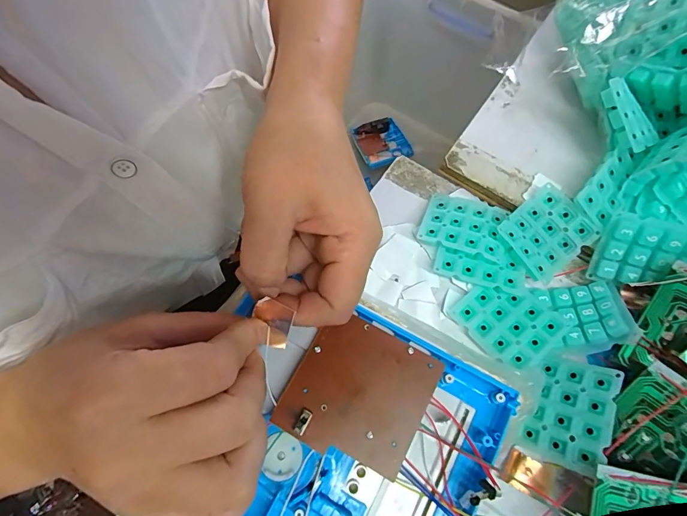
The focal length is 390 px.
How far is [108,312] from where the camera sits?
0.778ft

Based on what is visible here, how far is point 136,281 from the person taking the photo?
0.24 meters

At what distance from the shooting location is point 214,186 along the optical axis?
228 mm

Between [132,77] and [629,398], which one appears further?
[629,398]

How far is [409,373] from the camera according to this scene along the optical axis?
22.2cm

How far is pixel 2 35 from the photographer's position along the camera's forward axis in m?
0.15

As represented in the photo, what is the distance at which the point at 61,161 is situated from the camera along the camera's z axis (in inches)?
6.90

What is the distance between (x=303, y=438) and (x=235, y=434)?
0.07m

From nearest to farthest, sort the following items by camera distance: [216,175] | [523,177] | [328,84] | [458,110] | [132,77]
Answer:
[132,77]
[328,84]
[216,175]
[523,177]
[458,110]

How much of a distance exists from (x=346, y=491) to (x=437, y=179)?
22.6 centimetres

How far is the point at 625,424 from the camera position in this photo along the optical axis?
0.22 m

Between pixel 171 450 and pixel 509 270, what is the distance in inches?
8.84

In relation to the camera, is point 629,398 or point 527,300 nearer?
point 629,398

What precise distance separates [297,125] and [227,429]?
0.14 meters

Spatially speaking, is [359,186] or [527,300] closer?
[359,186]

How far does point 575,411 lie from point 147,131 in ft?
0.92

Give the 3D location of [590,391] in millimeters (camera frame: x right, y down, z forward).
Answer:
(142, 76, 223)

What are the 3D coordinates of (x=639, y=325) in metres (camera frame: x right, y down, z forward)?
(0.182, 0.042, 0.240)

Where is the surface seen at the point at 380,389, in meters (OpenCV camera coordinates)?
(0.021, 0.073, 0.218)

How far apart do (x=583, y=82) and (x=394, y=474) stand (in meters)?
0.31

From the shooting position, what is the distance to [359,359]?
0.735 feet

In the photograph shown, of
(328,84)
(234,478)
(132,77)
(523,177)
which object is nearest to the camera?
(234,478)

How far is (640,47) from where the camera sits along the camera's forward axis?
26.7 centimetres
